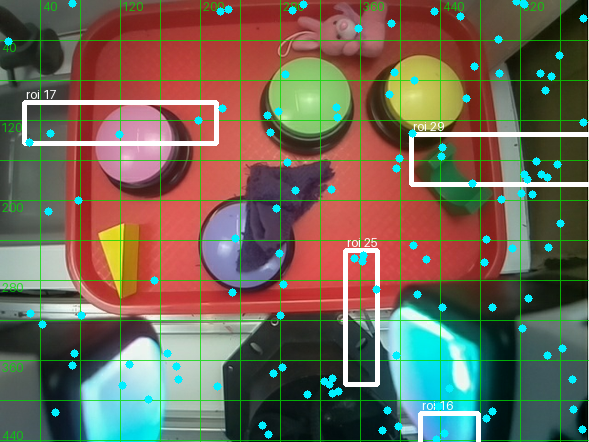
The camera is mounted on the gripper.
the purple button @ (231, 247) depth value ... 245 mm
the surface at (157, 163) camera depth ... 254 mm
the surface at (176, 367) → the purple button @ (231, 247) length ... 133 mm
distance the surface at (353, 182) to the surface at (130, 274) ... 221 mm
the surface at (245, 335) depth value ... 282 mm
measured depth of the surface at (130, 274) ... 266 mm
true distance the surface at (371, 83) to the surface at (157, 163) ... 216 mm
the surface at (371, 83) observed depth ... 294 mm
